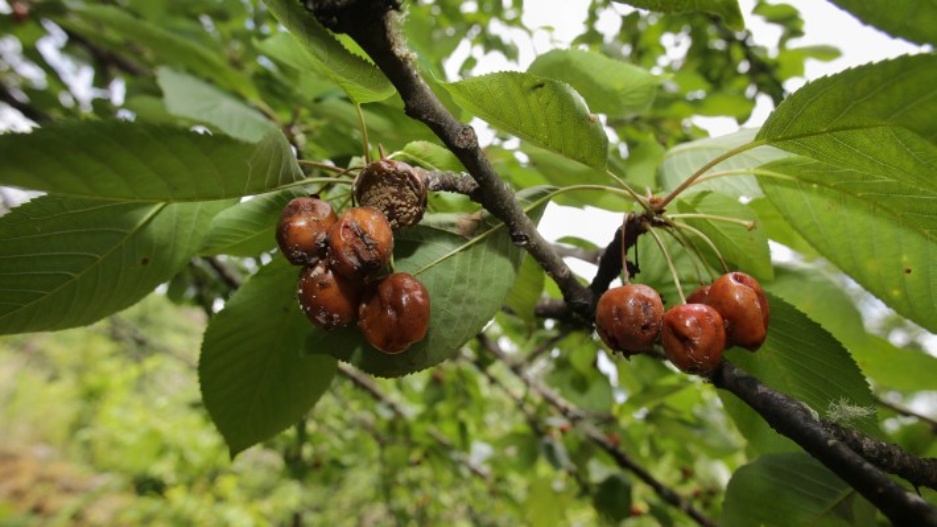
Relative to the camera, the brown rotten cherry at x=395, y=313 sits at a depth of 0.155 m.
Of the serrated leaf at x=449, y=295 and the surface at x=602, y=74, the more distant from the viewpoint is the surface at x=602, y=74.
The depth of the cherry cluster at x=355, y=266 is 0.151 m.
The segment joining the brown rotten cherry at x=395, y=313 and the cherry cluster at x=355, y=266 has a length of 0.015 m.
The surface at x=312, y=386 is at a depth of 0.219 m.
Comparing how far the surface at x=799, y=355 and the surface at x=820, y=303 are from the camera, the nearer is the surface at x=799, y=355.
